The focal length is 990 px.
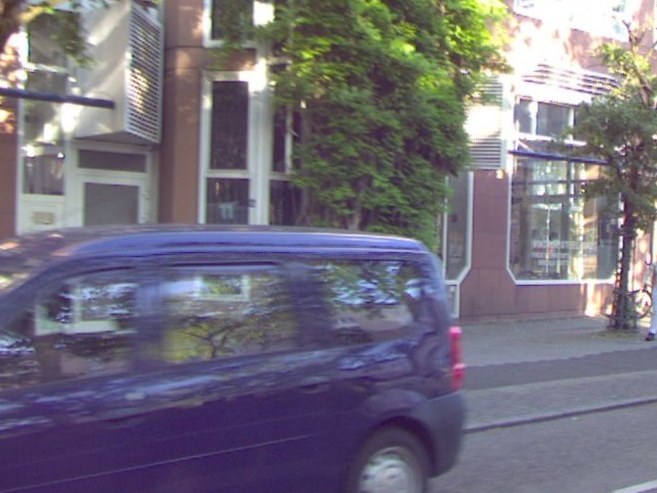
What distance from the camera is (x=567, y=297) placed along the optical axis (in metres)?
20.6

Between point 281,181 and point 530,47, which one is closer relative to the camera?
point 281,181

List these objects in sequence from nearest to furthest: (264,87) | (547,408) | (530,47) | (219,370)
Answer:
(219,370) < (547,408) < (264,87) < (530,47)

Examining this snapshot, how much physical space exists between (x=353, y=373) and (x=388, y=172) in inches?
389

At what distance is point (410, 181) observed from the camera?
14965 mm

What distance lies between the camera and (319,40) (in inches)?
535

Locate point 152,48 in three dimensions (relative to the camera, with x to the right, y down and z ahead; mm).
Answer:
(-2416, -2607, 13517)

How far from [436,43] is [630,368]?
5592 mm

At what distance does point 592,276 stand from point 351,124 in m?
9.47

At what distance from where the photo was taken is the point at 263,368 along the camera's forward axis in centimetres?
459

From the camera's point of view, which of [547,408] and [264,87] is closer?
[547,408]

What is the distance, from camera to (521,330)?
55.5 ft

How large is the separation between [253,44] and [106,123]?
2390 millimetres

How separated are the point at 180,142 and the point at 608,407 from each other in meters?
7.04

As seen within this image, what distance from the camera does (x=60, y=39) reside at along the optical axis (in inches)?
445

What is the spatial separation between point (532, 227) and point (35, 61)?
1448 cm

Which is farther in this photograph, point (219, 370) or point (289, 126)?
point (289, 126)

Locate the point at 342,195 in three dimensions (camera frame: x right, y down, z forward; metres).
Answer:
(0.21, -0.72, 14.44)

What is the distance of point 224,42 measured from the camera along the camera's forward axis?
44.6 ft

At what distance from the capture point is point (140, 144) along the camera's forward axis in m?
14.2

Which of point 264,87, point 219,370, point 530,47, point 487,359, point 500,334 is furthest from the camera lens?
point 530,47

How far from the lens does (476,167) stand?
1877cm

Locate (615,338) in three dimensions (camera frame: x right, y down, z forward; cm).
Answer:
(464, 143, 1602)
